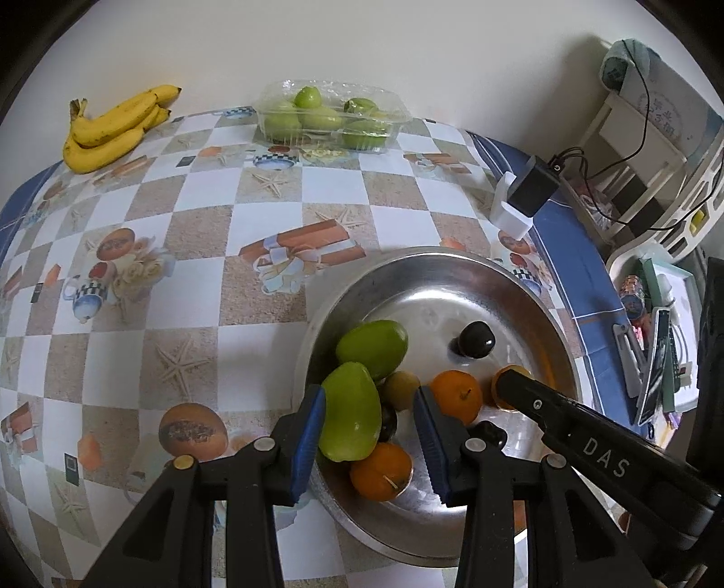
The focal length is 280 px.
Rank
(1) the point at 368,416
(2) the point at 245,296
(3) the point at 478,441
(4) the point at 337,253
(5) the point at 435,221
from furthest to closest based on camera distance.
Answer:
(5) the point at 435,221
(4) the point at 337,253
(2) the point at 245,296
(1) the point at 368,416
(3) the point at 478,441

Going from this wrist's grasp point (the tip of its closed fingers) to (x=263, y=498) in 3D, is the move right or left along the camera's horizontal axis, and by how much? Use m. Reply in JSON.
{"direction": "left", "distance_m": 0.024}

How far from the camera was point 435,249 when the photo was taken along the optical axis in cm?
21.0

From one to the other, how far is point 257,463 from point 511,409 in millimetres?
185

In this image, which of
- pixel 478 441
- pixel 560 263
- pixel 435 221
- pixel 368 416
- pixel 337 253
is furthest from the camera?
pixel 560 263

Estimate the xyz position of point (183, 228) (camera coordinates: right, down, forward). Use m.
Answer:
(-0.168, -0.083, 0.205)

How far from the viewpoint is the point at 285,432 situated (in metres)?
0.08

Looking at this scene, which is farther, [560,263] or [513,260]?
[560,263]

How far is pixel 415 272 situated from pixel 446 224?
0.339 ft

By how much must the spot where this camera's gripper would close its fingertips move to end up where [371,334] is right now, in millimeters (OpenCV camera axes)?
(3, -25, 41)

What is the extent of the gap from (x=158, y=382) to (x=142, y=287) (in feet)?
0.28

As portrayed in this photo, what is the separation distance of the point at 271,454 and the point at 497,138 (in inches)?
24.55

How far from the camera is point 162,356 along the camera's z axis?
0.527ft

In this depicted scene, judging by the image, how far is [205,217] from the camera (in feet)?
0.70

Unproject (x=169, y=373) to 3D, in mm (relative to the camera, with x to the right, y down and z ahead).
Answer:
(-139, 39, 158)

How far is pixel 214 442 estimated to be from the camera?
14.8cm

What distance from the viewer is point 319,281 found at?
0.21 meters

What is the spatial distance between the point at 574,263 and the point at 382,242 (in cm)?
30.2

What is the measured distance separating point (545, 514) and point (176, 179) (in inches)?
14.81

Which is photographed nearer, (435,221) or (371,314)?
(371,314)

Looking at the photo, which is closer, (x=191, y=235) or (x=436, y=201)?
(x=191, y=235)

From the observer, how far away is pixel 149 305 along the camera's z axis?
0.17 meters

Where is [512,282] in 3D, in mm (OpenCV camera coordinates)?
(128, -31, 220)

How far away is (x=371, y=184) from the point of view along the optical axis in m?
0.28

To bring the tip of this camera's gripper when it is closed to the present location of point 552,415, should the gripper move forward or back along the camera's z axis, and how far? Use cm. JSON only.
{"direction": "back", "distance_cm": 3.7}

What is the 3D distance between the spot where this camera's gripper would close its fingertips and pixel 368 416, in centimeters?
1.5

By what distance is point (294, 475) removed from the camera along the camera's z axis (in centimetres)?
6.6
